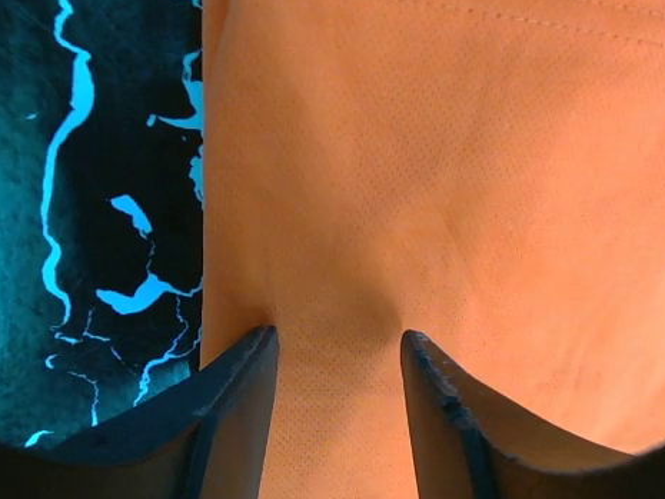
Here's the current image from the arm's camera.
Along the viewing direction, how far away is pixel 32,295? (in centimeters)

12.7 cm.

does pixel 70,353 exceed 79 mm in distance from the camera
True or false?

True.

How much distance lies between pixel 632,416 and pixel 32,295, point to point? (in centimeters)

20.5 cm.

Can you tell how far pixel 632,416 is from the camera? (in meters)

0.205 m.

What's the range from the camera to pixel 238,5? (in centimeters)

12.2 cm.

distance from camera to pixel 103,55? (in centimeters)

11.8 cm.

